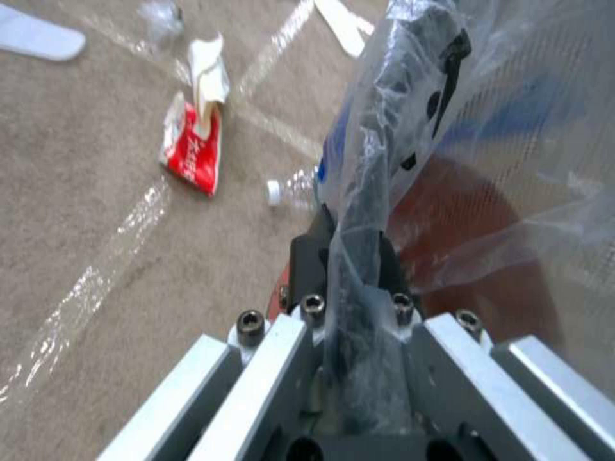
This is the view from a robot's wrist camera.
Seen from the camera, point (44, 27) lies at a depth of 62.1 centimeters.
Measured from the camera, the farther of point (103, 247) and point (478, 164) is point (103, 247).
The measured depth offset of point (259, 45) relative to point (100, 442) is 45.2 centimeters.
